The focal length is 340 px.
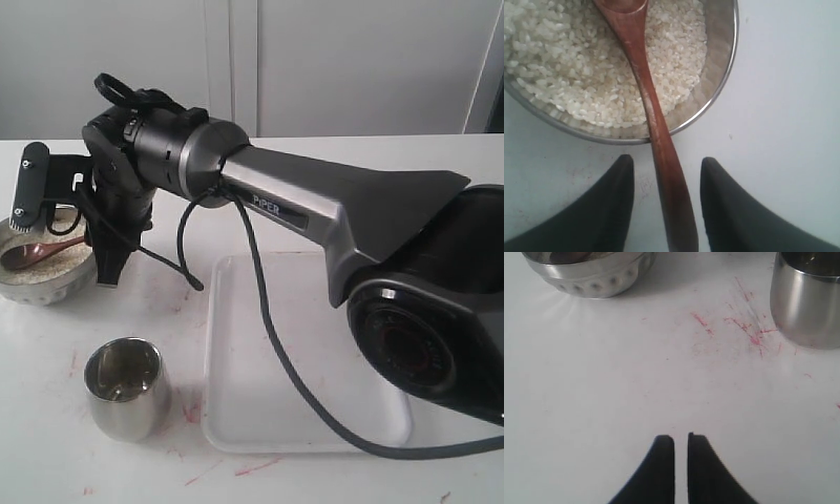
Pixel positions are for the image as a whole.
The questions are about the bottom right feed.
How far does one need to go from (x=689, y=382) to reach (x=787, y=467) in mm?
135

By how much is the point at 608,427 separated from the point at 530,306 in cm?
27.5

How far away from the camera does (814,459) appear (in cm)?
29.8

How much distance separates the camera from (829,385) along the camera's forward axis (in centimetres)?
34.7

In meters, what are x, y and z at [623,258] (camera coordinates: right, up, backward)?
(-0.063, 0.152, -0.438)

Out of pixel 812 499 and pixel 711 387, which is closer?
pixel 812 499

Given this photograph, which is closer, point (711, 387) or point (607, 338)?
point (711, 387)

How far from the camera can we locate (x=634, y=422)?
0.356 metres

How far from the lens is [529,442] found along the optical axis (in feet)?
1.180

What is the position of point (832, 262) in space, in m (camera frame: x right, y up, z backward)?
(0.188, 0.135, -0.403)

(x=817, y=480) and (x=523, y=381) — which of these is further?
(x=523, y=381)

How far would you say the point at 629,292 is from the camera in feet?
1.655

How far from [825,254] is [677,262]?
8.66 inches

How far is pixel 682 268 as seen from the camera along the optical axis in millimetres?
525

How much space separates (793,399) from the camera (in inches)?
13.48

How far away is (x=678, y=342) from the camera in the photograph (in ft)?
1.395

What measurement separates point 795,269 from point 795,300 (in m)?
0.029

